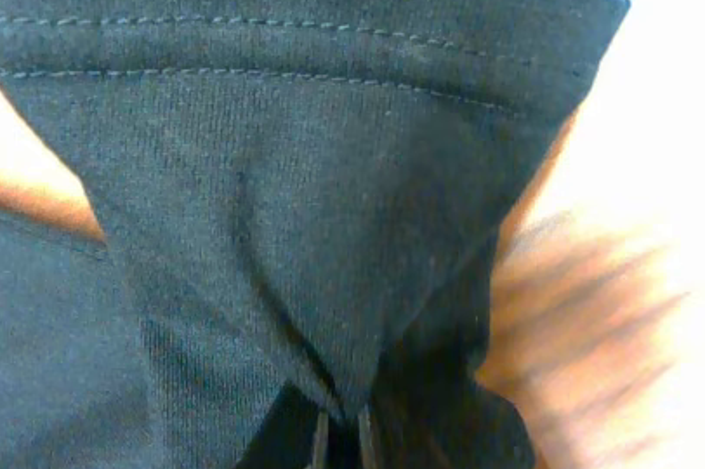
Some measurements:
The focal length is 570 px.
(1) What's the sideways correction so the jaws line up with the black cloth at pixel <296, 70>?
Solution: 0.010 m to the left, roughly.
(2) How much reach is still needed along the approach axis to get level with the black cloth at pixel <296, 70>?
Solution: Looks like 0.053 m.
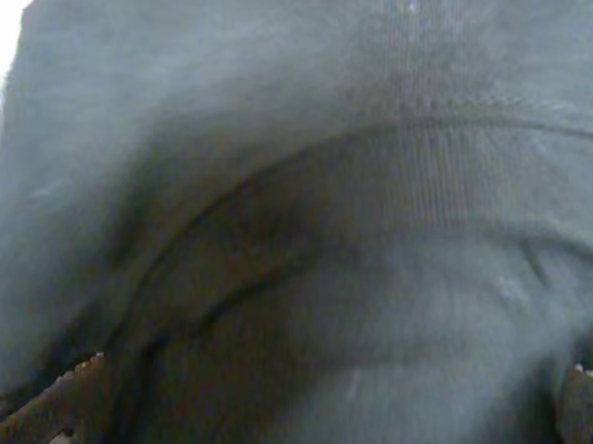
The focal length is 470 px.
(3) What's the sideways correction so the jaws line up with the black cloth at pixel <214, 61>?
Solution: 0.032 m to the left, roughly.
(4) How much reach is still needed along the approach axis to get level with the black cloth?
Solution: Looks like 0.058 m.
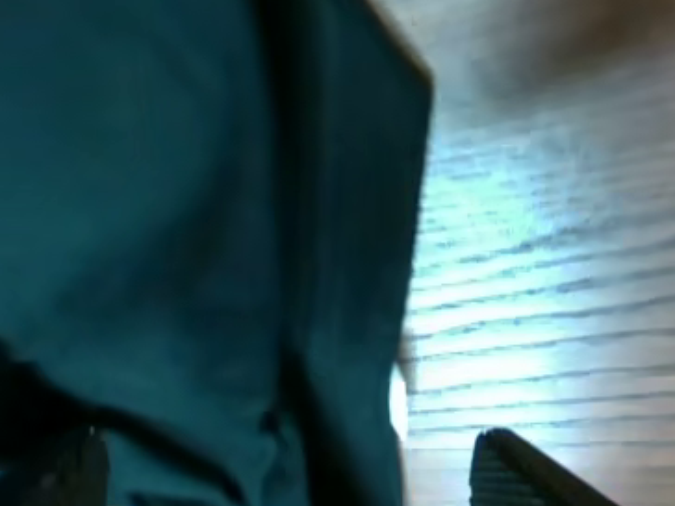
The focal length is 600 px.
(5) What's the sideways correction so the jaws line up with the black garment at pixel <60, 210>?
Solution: 0.056 m to the left, roughly.
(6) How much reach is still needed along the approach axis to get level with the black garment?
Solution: Looks like 0.066 m.
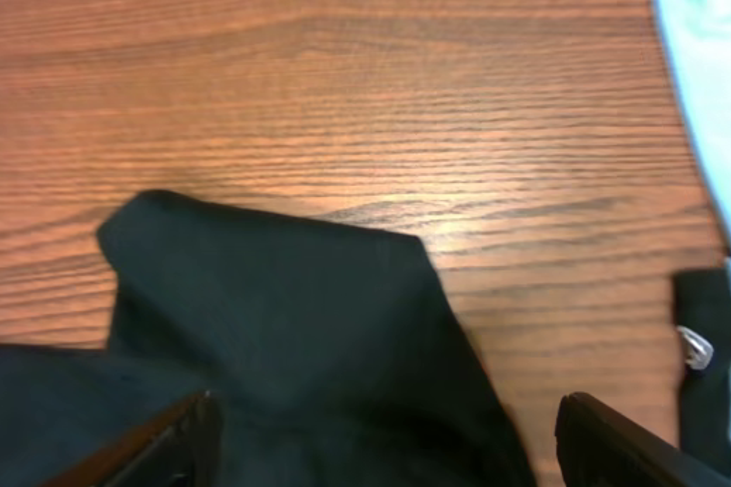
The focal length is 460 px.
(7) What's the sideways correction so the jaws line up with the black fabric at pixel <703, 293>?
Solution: 0.137 m to the right, roughly.
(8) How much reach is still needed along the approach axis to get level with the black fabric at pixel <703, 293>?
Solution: Looks like 0.100 m.
